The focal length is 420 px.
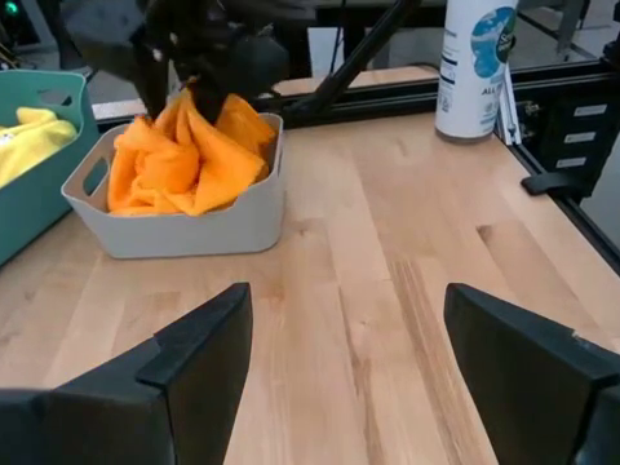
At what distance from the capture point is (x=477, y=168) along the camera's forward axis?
1.566 ft

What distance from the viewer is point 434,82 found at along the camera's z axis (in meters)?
0.620

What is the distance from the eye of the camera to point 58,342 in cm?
34.5

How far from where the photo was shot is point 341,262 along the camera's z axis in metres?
0.385

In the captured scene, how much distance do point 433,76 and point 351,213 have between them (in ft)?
1.148

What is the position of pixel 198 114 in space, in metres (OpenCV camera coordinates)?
(-0.096, -0.102, 0.362)

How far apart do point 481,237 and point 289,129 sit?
0.311m

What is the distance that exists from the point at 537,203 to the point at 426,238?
0.419 ft

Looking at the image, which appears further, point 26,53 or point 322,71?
point 26,53

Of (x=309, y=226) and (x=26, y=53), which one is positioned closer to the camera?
(x=309, y=226)

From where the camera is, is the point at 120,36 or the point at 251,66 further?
the point at 251,66

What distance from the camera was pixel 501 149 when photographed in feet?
1.651

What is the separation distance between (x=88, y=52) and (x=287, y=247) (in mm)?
225

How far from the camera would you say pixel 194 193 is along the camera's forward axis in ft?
1.241

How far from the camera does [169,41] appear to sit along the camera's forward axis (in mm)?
320

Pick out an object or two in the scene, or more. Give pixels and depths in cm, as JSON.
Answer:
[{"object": "small grey basket", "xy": [194, 224], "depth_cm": 37.1}, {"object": "fluffy orange cloths", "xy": [184, 153], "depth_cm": 36.8}]

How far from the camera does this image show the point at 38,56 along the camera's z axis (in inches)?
139.81

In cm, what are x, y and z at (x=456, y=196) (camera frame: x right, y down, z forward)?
(15.5, -3.7, 44.2)
